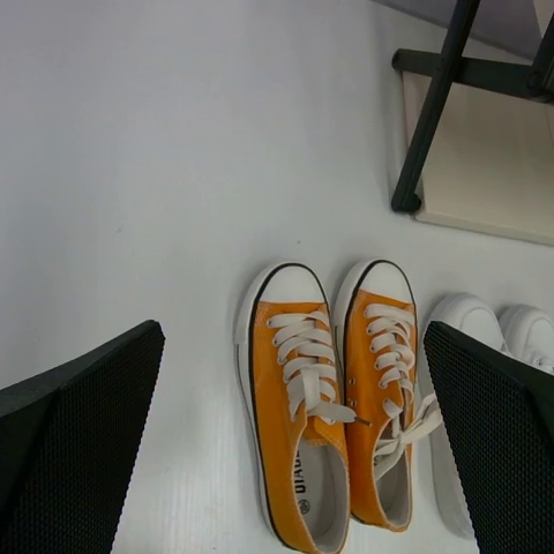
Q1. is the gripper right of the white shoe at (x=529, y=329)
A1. no

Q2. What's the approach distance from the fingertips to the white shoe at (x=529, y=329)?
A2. 0.191 meters from the fingertips.

